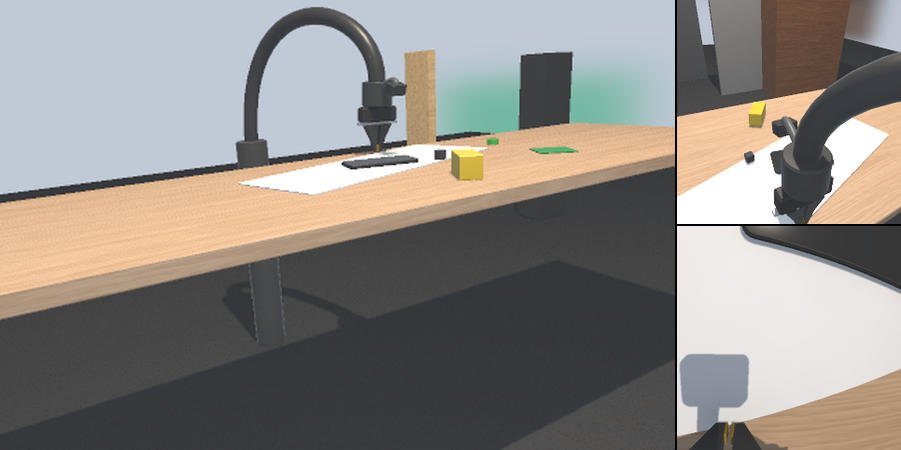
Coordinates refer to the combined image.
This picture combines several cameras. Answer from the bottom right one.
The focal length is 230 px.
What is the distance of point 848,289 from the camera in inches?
5.58

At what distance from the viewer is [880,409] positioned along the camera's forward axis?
173 millimetres

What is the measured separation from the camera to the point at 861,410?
0.169 metres

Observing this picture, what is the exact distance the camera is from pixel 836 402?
0.162 metres

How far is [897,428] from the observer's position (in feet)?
0.603

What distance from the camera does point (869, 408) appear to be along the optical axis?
6.71 inches

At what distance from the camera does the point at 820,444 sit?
170 millimetres
